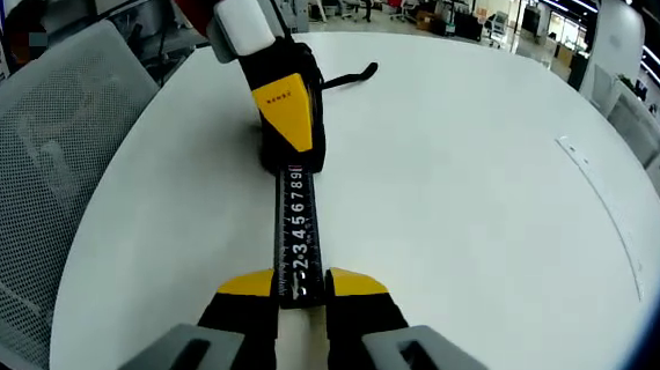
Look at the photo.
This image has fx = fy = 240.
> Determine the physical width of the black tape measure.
Around 0.022 m across.
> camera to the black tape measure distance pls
It's about 0.112 m away.
